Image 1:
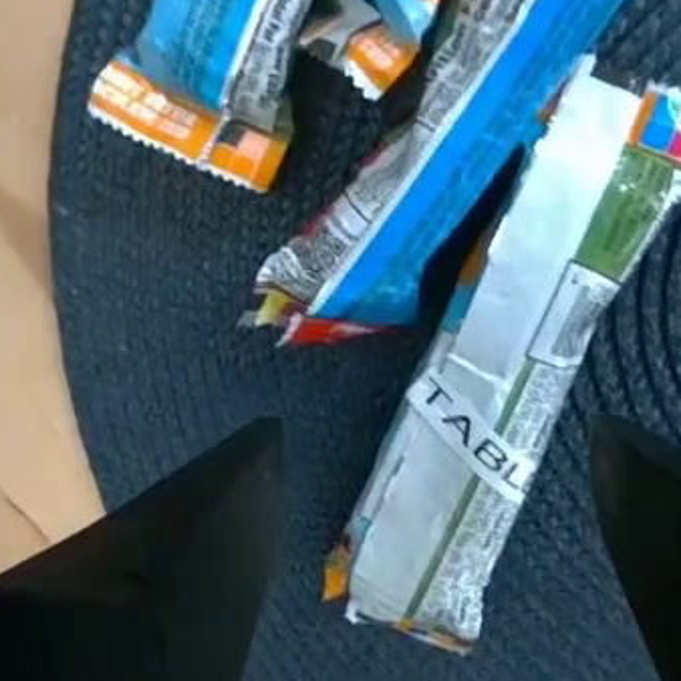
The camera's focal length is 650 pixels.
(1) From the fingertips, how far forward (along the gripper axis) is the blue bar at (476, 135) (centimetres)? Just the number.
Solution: 2.5
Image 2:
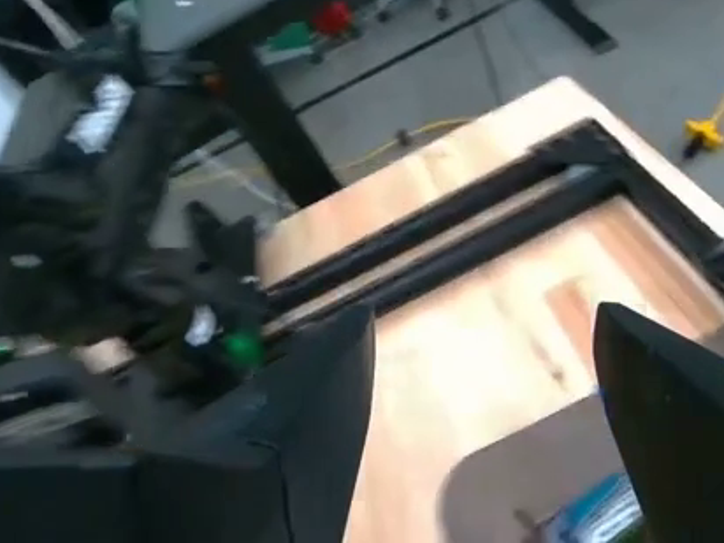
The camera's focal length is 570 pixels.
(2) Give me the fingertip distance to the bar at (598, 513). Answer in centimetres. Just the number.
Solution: 21.0
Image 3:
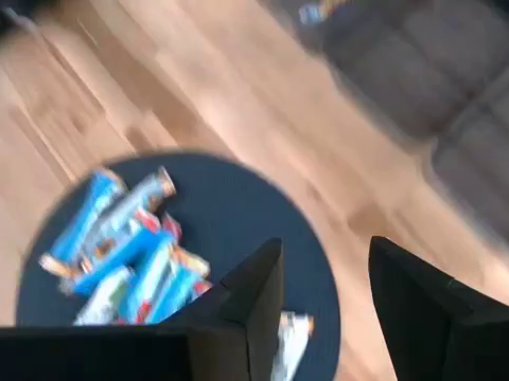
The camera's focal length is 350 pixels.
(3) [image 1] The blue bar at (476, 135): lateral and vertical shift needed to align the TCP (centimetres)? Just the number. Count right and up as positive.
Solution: (+0.7, +4.7)
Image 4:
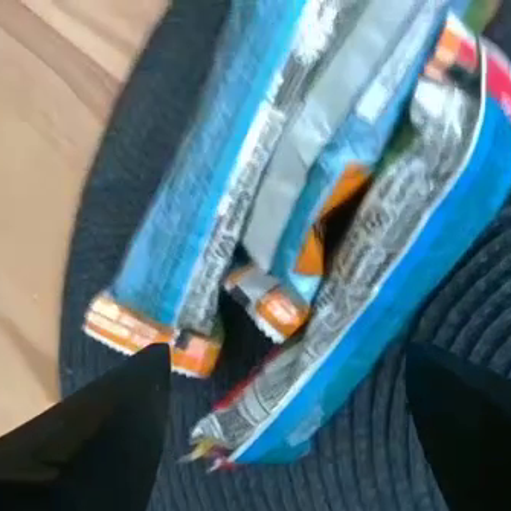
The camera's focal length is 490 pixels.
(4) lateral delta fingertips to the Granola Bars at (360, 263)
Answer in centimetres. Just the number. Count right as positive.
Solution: +1.7
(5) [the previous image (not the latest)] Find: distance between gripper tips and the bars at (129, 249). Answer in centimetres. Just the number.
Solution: 32.6
